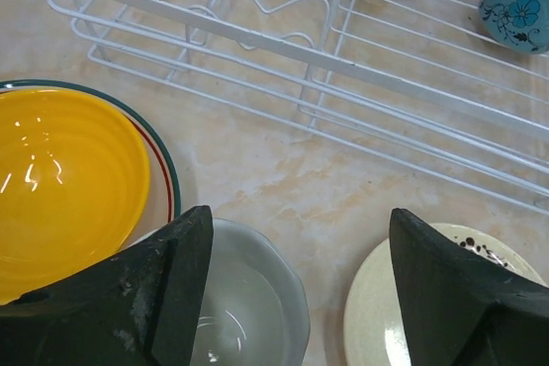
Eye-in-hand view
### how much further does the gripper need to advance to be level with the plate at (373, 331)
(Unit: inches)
0.4 in

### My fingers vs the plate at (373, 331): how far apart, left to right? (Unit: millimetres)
right 47 mm

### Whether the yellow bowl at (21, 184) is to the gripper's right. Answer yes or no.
no

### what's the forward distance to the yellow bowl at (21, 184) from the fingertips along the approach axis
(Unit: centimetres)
6.7 cm

